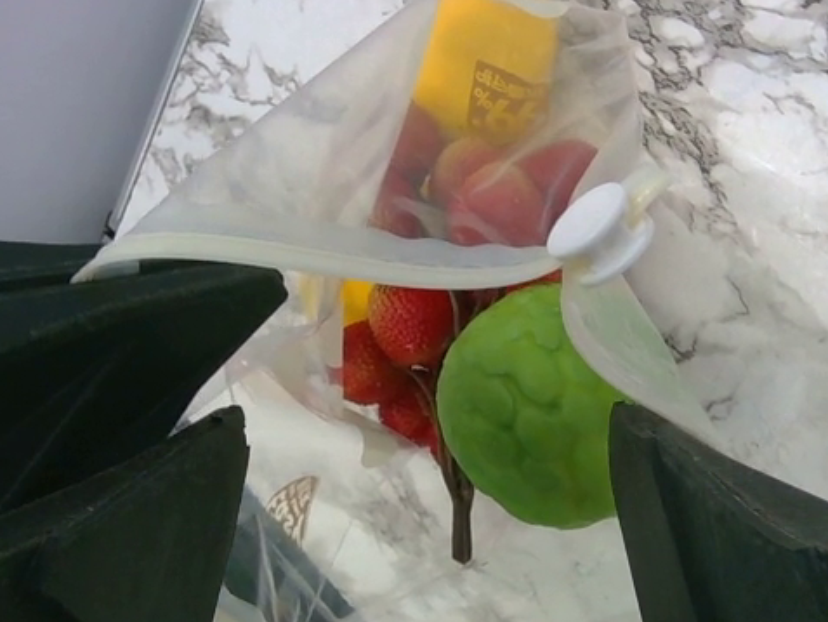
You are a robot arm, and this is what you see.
<question>How far forward of the tool tip is the knobbly fruit @ (x=523, y=409), along the tool axis, in m?</question>
<answer>0.024 meters</answer>
<question>right of the claw: the knobbly fruit @ (x=523, y=409)?
Options: No | Yes</question>
<answer>Yes</answer>
